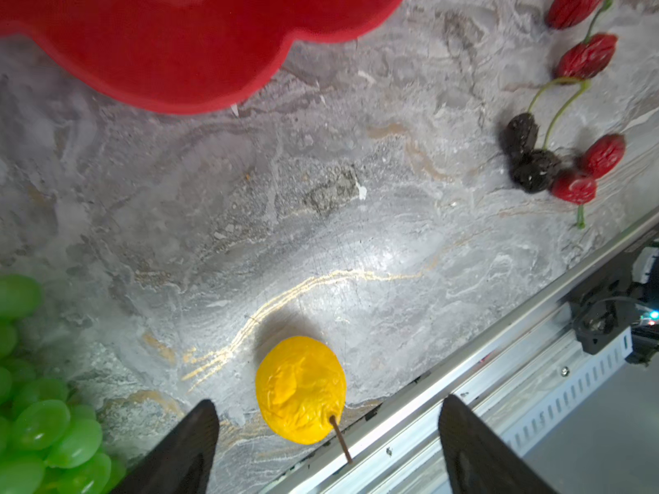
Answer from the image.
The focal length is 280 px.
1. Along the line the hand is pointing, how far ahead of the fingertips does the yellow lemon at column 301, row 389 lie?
about 4 cm
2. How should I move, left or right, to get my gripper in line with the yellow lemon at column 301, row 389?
left
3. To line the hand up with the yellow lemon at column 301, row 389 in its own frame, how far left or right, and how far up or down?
left: 1 cm, then down: 3 cm
